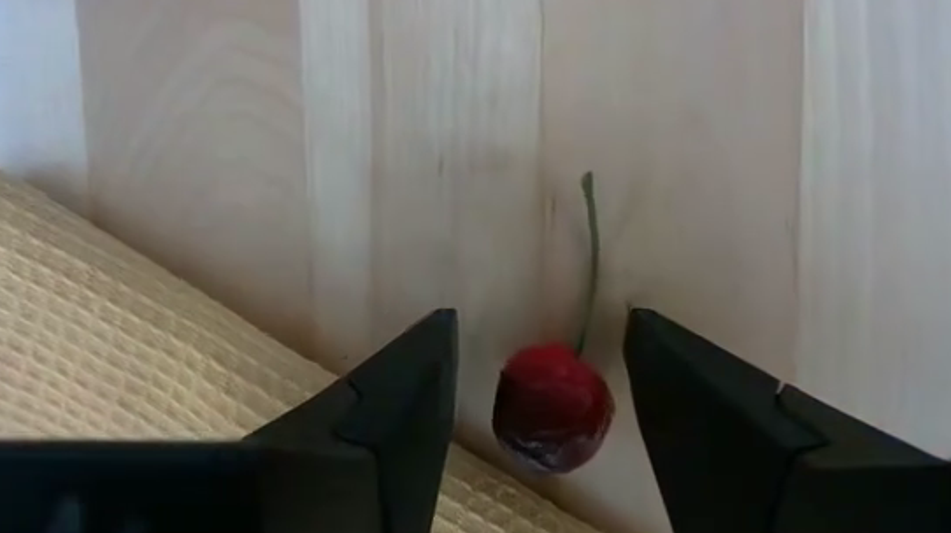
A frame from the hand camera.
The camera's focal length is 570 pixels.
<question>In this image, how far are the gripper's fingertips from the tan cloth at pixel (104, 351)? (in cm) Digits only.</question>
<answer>8.0</answer>
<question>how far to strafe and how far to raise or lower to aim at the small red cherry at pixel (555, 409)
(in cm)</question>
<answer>0.0 right and 0.6 down</answer>
